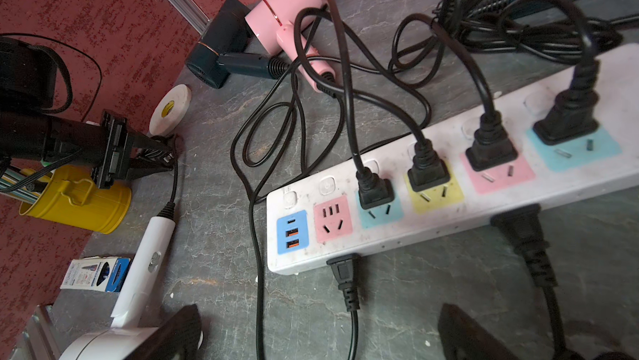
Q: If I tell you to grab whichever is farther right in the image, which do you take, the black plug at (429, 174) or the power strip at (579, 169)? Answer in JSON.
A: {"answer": "the power strip"}
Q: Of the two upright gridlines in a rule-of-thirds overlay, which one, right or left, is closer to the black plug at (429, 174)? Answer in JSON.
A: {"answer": "right"}
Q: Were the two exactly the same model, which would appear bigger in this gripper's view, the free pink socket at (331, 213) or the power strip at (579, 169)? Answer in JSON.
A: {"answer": "the power strip"}
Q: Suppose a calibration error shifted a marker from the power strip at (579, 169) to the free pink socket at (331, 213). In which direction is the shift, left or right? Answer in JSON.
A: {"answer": "left"}
